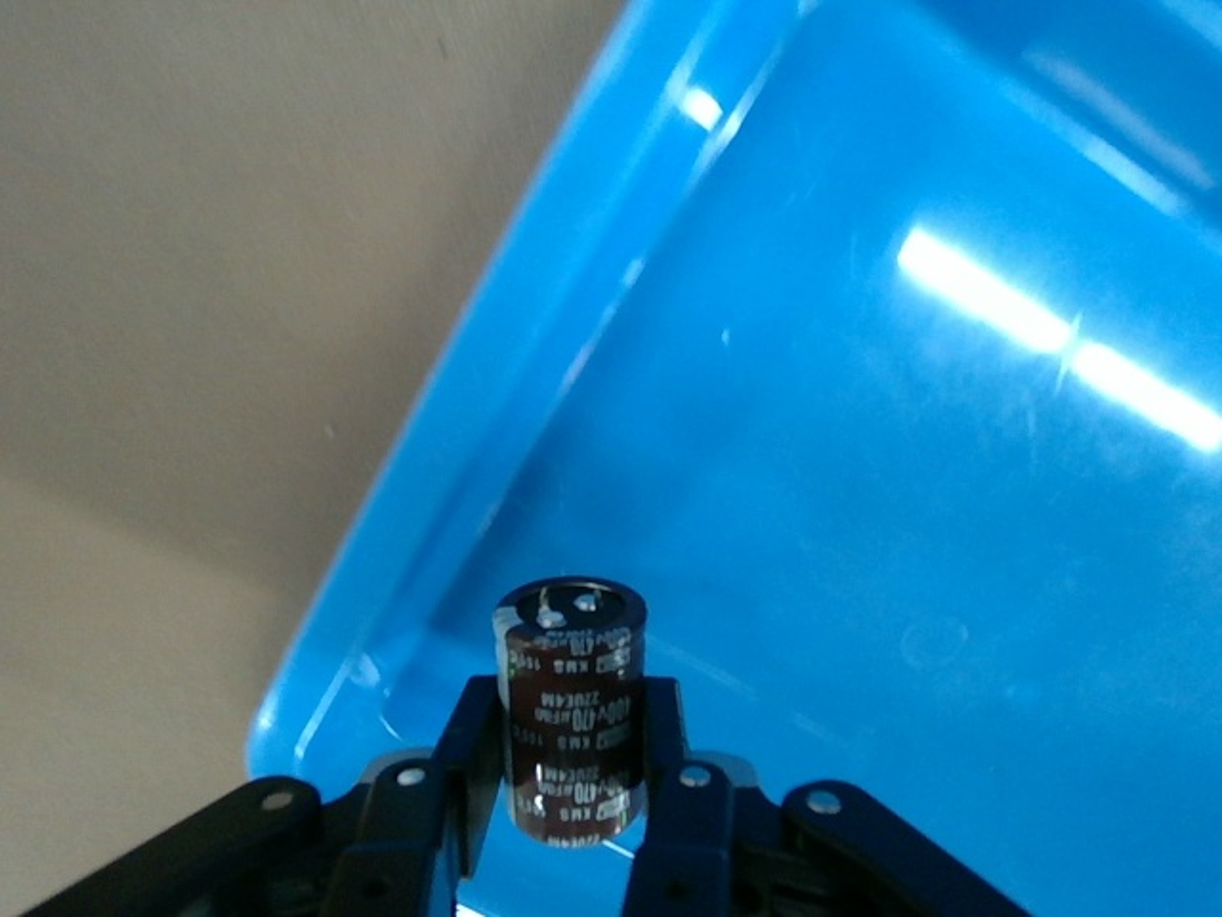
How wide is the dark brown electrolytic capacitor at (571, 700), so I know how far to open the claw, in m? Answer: 0.027
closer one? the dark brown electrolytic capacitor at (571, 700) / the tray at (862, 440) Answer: dark brown electrolytic capacitor
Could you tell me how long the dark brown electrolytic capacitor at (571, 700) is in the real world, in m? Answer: 0.052
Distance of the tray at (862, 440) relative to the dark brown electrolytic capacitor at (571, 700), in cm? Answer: 8.6
